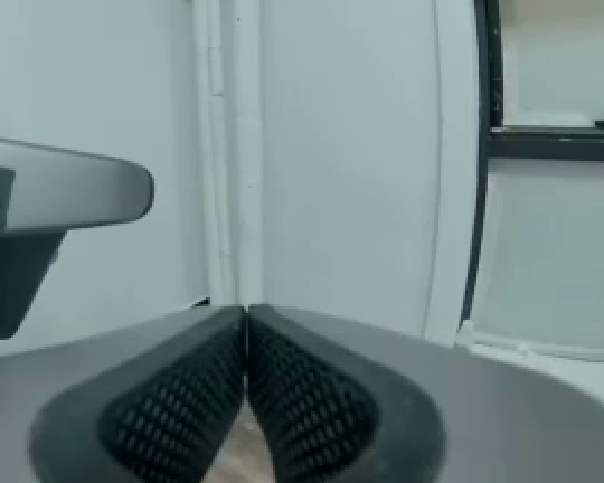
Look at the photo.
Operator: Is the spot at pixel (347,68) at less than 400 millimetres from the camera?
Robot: No.
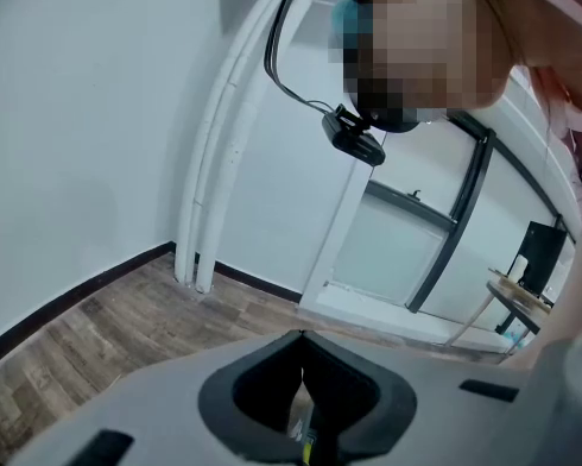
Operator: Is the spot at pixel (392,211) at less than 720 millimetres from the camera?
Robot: No.
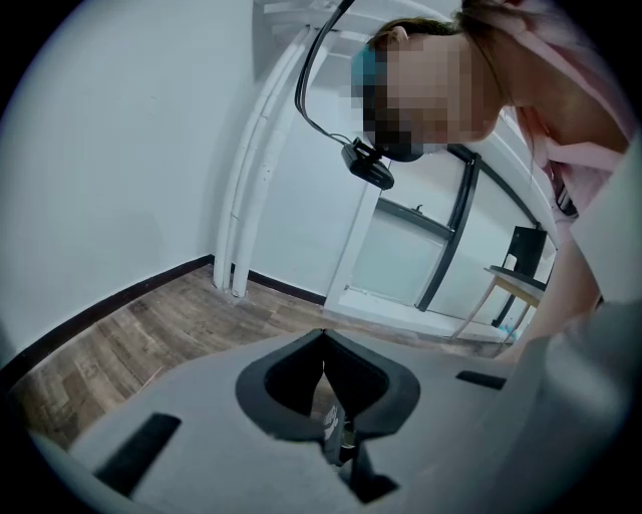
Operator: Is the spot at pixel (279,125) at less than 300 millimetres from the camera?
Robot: No.
